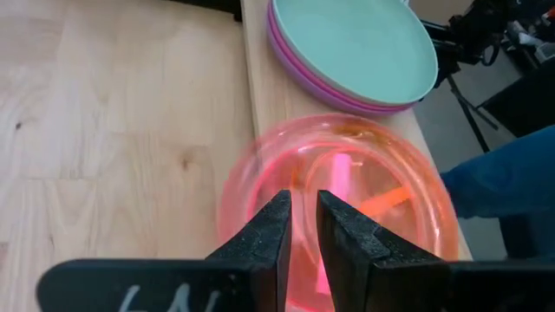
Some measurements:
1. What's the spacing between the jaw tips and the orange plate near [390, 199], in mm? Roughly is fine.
About 163 mm.
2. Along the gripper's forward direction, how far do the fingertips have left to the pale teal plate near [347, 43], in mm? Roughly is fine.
About 226 mm.
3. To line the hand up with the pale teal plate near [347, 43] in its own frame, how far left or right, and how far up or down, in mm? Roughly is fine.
Right by 61 mm, then up by 69 mm.
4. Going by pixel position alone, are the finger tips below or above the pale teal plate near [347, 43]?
Below.
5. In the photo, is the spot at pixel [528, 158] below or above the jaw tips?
Above.
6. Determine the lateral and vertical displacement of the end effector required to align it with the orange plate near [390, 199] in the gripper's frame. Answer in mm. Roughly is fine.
Right by 87 mm, then down by 62 mm.
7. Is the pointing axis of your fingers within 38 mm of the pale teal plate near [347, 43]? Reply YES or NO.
NO.
